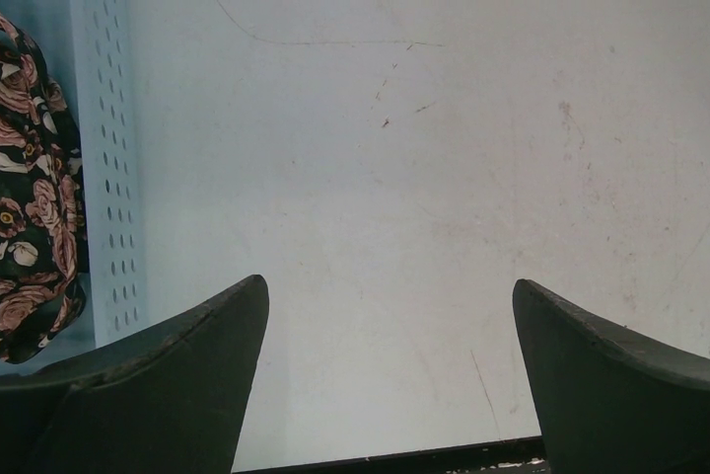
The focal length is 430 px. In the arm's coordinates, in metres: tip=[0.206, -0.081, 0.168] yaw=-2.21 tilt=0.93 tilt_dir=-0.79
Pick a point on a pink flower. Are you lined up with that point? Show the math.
Pink flower: at (24, 300)
Spot straight below the gripper: (344, 269)
Gap right in the picture ≈ -0.182 m
Gap up in the picture ≈ -0.015 m
Picture right, in the arm's axes = (cos(yaw), sin(yaw)) = (cos(-2.21), sin(-2.21)) = (-0.597, -0.803)
Picture up, in the arm's axes = (-sin(yaw), cos(yaw)) = (0.803, -0.597)
Move = gap right · picture right + gap up · picture up = -0.182 · (-0.597, -0.803) + (-0.015) · (0.803, -0.597) = (0.097, 0.155) m
Target = tip + move = (0.206, -0.081) + (0.097, 0.155) = (0.303, 0.074) m
Distance to move = √(0.097² + 0.155²) = 0.183 m
Lined up (within 0.02 m)? 0.183 ≥ 0.02, so no
